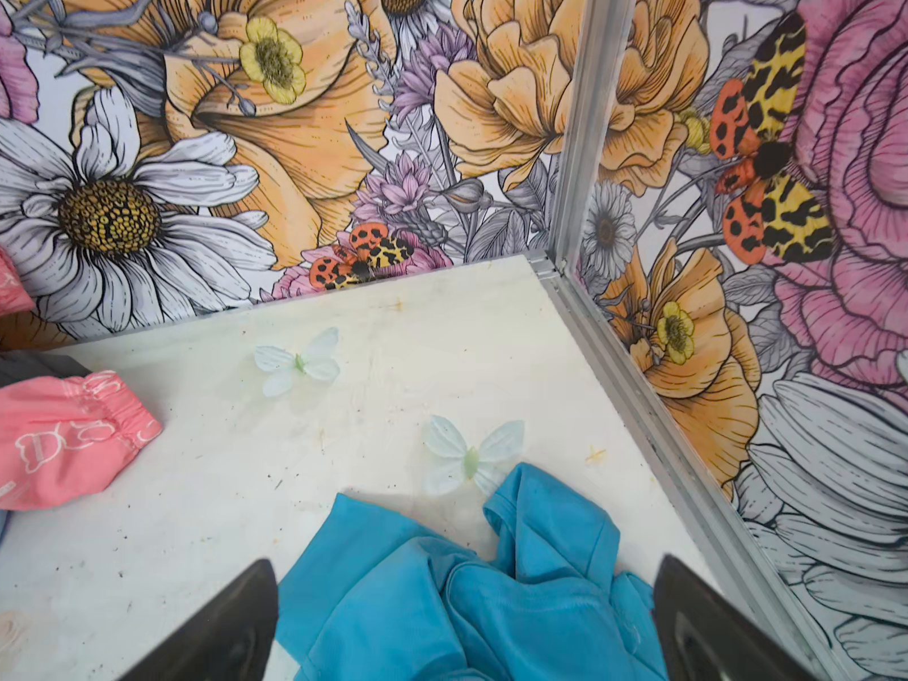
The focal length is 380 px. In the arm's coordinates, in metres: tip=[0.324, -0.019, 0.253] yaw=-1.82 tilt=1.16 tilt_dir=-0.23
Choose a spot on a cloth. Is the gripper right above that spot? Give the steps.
Cloth: pixel (462, 608)
Going straight down, the gripper lands at: (471, 654)
Offset right in the picture ~ -0.006 m
Offset up in the picture ~ 0.024 m
Picture right, in the arm's axes = (cos(yaw), sin(yaw)) = (cos(-1.82), sin(-1.82)) = (-0.247, -0.969)
Picture up, in the arm's axes = (-sin(yaw), cos(yaw)) = (0.969, -0.247)
Move = offset right * picture right + offset up * picture up = -0.006 * (-0.247, -0.969) + 0.024 * (0.969, -0.247) = (0.025, 0.000) m
New position = tip + move = (0.324, -0.019) + (0.025, 0.000) = (0.349, -0.019) m
Distance to move = sqrt(0.025**2 + 0.000**2) = 0.025 m
Lined up (within 0.02 m)? 0.025 >= 0.02, so no
